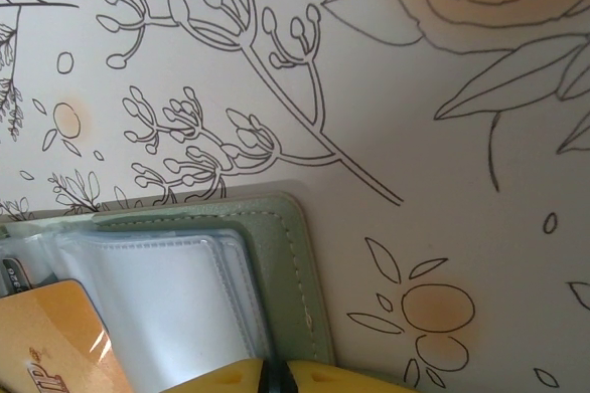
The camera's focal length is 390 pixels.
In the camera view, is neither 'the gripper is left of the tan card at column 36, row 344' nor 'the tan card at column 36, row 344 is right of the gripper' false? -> No.
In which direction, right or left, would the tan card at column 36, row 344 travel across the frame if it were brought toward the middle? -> Right.
